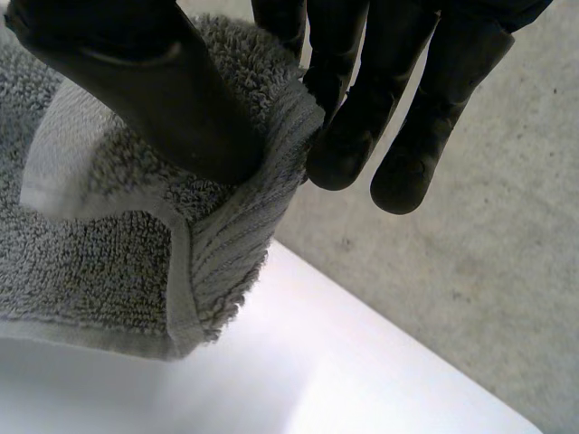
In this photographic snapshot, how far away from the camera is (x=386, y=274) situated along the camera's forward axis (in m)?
0.633

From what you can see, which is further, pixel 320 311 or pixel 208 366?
pixel 320 311

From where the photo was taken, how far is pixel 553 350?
557mm

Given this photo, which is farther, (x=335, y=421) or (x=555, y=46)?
(x=555, y=46)

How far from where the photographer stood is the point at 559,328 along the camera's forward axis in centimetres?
55.1

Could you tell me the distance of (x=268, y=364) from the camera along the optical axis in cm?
37.7

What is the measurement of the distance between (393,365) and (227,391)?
28.1 cm

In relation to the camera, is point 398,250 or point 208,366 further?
point 398,250

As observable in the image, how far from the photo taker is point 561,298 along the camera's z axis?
0.546 meters

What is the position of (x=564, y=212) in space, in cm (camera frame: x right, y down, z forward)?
(42.0, -0.2, 53.2)

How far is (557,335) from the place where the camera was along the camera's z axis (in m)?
0.552

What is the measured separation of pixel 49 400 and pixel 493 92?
25.66 inches

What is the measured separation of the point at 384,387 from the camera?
1.464ft

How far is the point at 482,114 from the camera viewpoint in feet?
1.820

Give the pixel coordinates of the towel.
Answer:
[108, 254]

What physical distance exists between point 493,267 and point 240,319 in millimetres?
422

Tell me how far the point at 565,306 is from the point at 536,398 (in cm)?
16.0

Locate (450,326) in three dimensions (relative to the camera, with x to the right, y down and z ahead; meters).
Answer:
(0.281, 0.193, 0.605)
